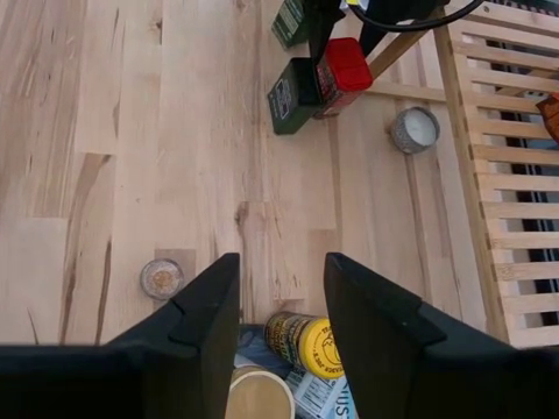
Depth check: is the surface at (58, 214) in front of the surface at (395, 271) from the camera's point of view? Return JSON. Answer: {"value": true}
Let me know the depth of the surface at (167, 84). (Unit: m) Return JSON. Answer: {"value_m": 0.441}
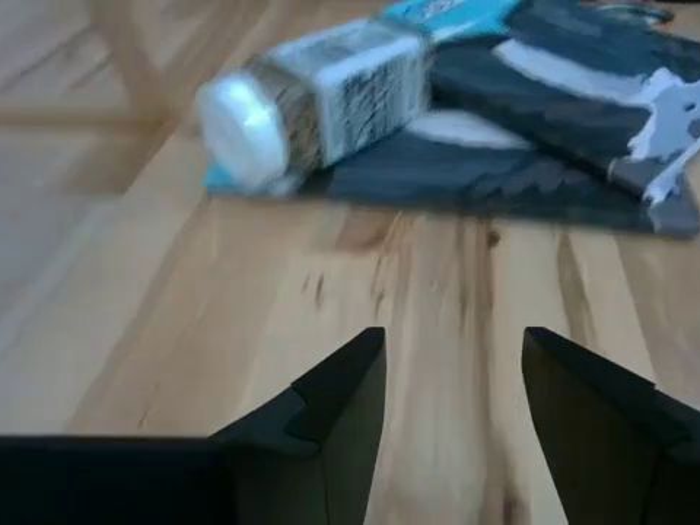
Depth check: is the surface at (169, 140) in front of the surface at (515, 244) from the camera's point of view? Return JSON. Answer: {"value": false}
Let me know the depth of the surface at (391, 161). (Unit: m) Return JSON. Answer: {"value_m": 0.222}
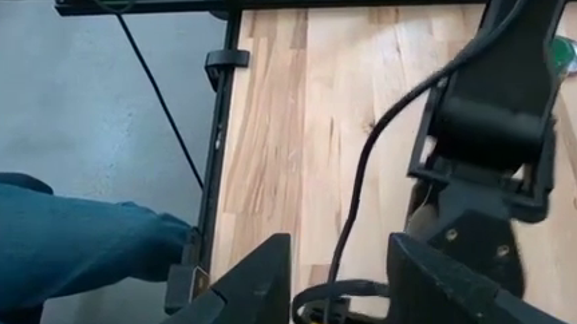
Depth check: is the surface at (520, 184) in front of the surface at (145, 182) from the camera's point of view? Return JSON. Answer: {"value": true}
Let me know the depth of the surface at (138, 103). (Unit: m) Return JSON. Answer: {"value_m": 1.520}
